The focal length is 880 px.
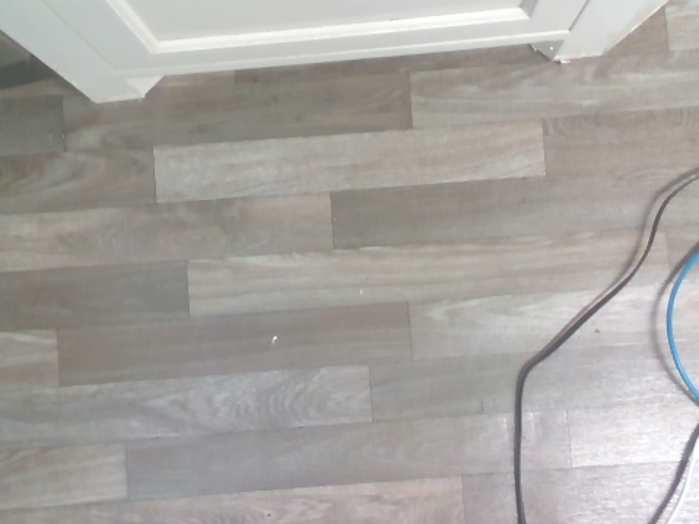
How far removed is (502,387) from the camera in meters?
0.971

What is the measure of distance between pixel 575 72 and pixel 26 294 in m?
0.656

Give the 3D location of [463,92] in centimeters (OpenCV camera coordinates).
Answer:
(12.7, -19.0, 98.6)

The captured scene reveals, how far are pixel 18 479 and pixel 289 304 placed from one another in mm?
347

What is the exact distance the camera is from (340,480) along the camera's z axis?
970 mm

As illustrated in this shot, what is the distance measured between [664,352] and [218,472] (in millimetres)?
505

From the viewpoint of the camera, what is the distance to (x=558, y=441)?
0.967 metres

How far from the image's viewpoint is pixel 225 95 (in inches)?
39.13

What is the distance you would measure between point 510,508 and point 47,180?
62.3 cm

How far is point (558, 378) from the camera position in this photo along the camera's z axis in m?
0.970

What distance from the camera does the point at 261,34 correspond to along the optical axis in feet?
2.935

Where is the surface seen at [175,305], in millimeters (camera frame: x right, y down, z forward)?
(-192, 48, 984)

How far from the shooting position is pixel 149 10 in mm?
823

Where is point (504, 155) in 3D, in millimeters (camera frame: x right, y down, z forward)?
(173, -119, 982)

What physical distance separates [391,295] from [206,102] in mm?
299

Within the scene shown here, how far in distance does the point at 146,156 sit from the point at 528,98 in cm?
43.2

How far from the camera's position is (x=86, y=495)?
3.199 ft

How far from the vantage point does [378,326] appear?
0.977m
